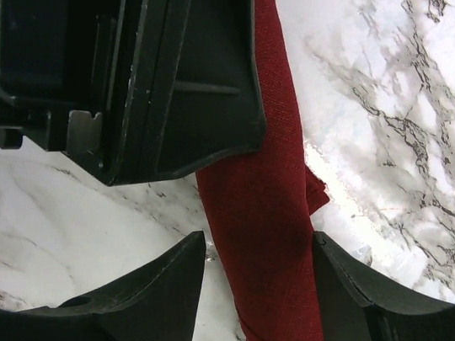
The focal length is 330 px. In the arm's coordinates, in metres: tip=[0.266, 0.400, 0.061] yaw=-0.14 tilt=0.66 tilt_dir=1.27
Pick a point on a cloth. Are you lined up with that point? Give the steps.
Cloth: pixel (260, 196)
Spot straight below the gripper: (254, 229)
Offset right in the image ≈ 0.003 m
Offset up in the image ≈ 0.017 m
Image right, in the arm's axes = (cos(yaw), sin(yaw)) = (cos(-0.14), sin(-0.14)) = (0.990, -0.140)
Image up, in the arm's axes = (-sin(yaw), cos(yaw)) = (0.140, 0.990)
Move = offset right * image right + offset up * image up = 0.003 * (0.990, -0.140) + 0.017 * (0.140, 0.990) = (0.005, 0.016) m
New position = tip + move = (0.266, 0.400) + (0.005, 0.016) = (0.271, 0.416) m
Distance to move = sqrt(0.005^2 + 0.016^2) = 0.017 m
Lined up (within 0.02 m)? 0.017 < 0.02, so yes
